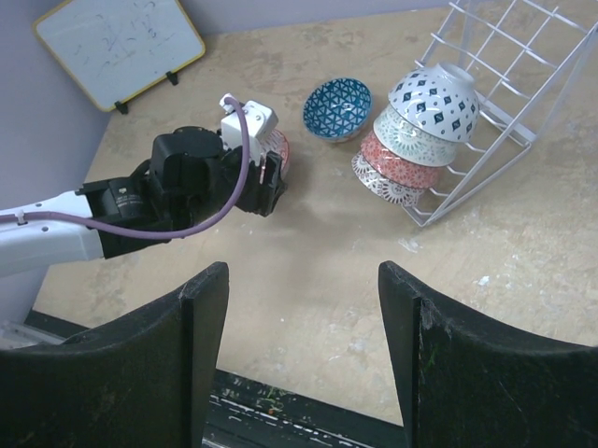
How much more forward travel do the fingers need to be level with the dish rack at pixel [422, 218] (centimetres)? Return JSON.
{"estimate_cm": 27.2}
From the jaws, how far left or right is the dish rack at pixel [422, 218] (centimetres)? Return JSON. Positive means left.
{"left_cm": -17.6}
